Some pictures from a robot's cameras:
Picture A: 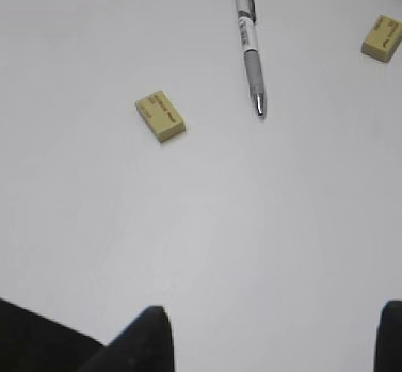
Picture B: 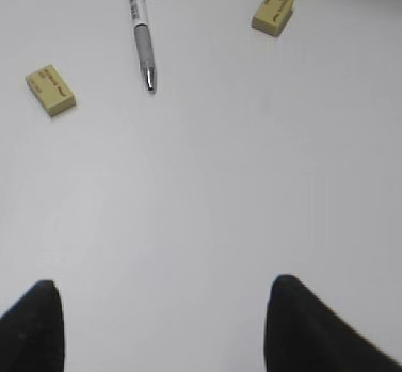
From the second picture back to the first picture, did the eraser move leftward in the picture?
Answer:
No
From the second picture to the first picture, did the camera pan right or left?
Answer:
Left
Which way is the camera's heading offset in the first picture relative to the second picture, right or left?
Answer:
Left
